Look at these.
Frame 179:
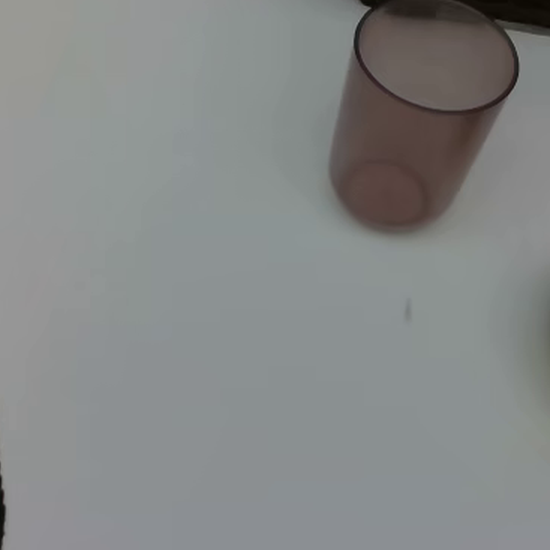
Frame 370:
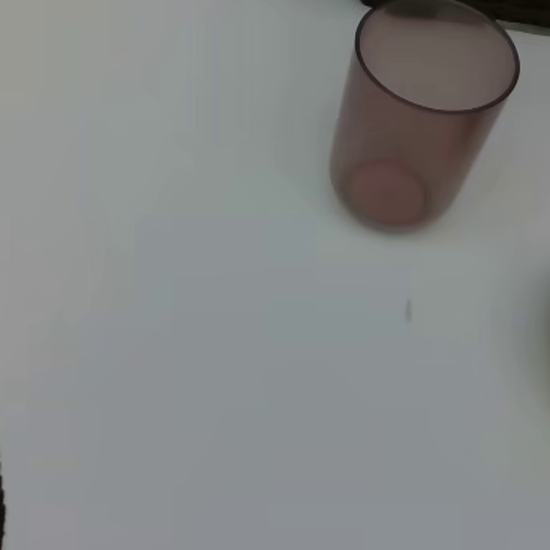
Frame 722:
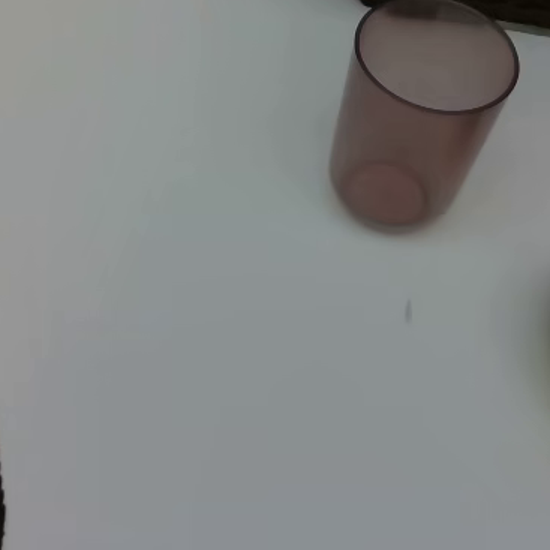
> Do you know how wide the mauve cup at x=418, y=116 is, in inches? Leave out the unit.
2.6
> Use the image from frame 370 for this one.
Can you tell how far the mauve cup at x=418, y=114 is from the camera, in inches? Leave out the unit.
14.0
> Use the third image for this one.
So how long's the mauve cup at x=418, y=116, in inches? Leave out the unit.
4.3
